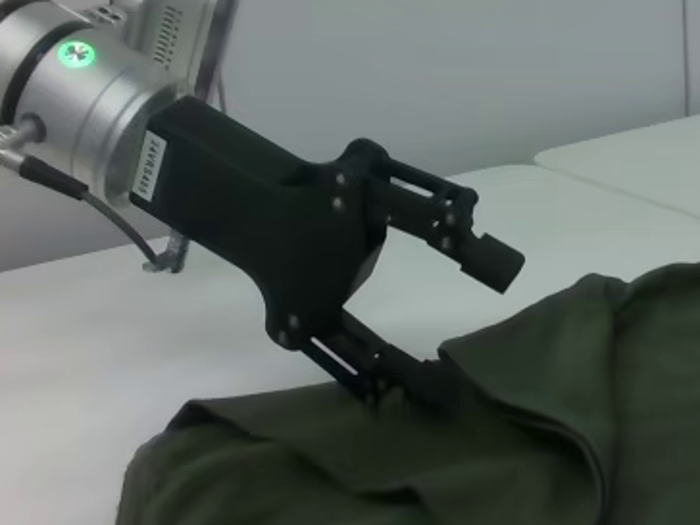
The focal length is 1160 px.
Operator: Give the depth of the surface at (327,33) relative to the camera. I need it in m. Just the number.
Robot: 0.854
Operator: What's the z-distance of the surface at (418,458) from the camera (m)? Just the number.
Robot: 0.439
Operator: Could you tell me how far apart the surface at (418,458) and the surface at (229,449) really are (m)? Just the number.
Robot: 0.073
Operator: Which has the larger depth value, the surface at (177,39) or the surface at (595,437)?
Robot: surface at (177,39)
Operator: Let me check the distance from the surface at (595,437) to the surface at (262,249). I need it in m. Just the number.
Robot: 0.146
